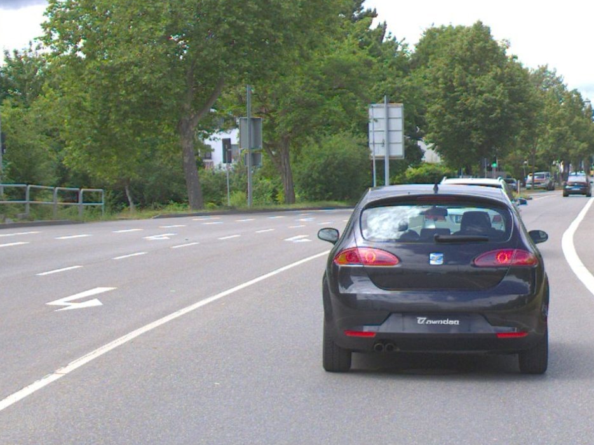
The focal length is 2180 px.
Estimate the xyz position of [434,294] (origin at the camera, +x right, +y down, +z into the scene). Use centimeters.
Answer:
(98, 52, 1554)

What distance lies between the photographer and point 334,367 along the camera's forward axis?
16665mm

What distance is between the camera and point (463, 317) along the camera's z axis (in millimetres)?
15521

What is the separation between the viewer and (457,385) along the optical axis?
603 inches

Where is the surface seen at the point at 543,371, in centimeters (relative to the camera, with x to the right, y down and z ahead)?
(184, 111, 1623)

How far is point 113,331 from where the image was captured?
19891 mm

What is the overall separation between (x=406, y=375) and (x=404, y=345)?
42cm

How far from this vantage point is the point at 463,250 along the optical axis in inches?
610

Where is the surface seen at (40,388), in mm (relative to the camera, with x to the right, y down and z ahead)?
(-1724, 1111, 14768)

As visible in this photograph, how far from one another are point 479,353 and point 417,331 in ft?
1.76

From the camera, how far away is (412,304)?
1555cm

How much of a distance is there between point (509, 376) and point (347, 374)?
1.20 meters

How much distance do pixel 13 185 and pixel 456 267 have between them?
53475 mm

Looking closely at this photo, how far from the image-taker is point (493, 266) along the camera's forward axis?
15536 millimetres

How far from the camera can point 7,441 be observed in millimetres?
12001

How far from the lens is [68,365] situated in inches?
650
